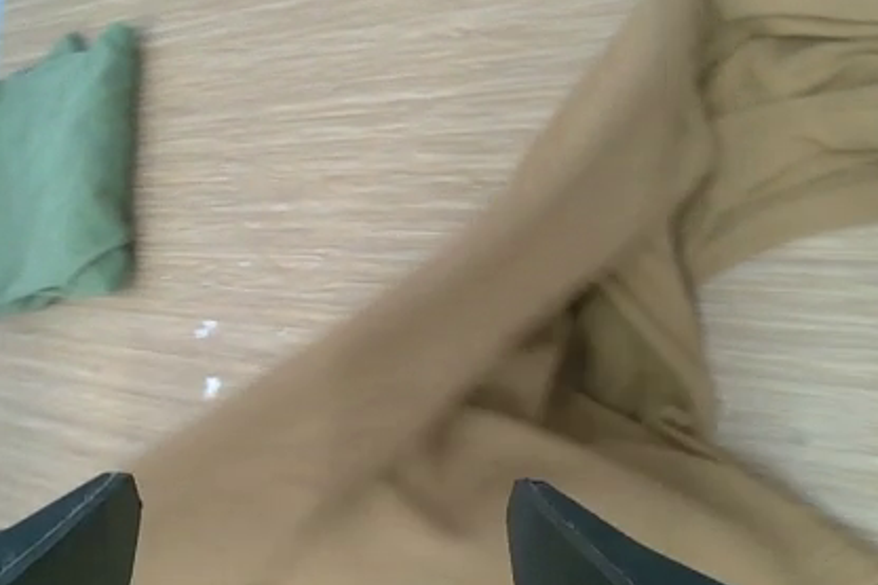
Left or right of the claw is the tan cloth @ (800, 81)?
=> right
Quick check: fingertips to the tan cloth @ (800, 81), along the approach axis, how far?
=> ~268 millimeters
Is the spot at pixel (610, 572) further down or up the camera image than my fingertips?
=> down
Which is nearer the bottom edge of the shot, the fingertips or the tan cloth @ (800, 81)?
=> the fingertips
